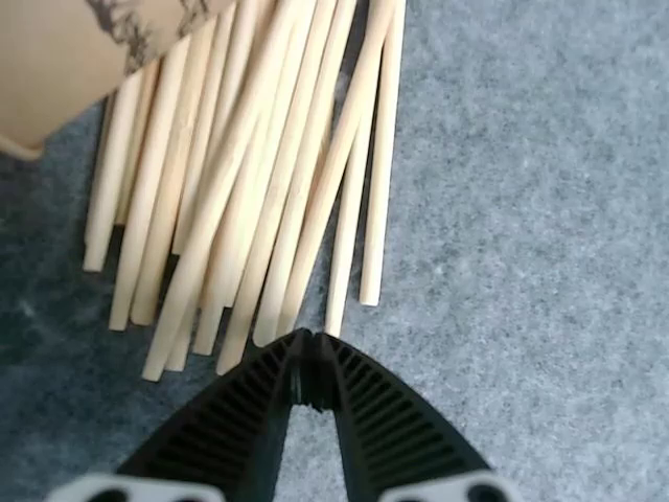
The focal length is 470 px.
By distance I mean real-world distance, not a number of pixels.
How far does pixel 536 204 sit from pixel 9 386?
164mm

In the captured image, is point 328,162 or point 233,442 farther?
point 328,162

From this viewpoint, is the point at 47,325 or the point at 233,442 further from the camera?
the point at 47,325

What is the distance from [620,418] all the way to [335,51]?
0.157 metres

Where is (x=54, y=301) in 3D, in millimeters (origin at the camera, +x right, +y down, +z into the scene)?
(-76, 13, 122)

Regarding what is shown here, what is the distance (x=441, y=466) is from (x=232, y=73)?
11.5cm

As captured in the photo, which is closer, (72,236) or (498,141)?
(72,236)

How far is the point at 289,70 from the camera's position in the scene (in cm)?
14.1

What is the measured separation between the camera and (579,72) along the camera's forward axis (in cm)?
17.1

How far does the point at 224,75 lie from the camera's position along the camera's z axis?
0.136 meters

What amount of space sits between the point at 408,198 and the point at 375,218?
0.014 metres

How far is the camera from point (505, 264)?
15.7 cm

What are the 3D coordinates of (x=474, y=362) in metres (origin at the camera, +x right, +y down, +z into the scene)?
(0.041, 0.036, 0.152)

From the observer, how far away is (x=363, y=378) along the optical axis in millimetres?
104

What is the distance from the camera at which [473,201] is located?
0.156m

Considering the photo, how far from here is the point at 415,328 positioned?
0.147 m

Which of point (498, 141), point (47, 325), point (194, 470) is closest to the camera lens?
point (194, 470)

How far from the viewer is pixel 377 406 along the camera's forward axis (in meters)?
0.095

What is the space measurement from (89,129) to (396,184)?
88 millimetres

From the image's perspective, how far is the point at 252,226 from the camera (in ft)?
0.437

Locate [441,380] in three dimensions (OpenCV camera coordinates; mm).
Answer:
(30, 40, 148)

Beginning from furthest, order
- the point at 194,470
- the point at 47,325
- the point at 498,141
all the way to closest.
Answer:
1. the point at 498,141
2. the point at 47,325
3. the point at 194,470
